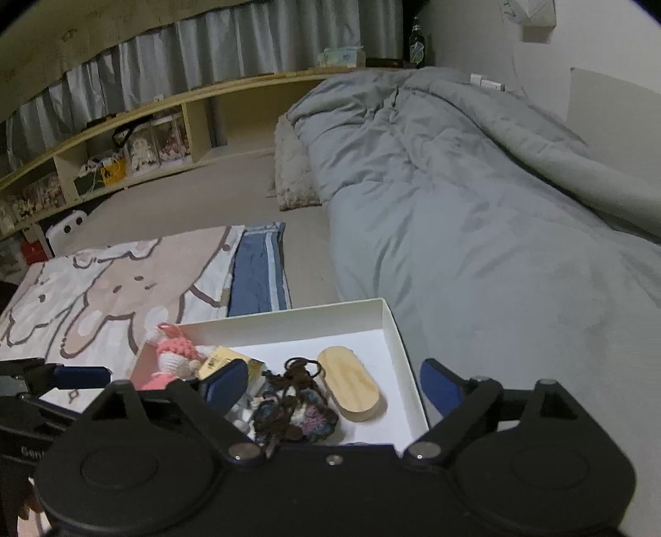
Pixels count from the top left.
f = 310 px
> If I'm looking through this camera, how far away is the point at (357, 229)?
45.7 cm
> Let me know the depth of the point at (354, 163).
57.1 cm
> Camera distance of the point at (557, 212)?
32.0 cm
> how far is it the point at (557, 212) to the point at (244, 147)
112.4 cm
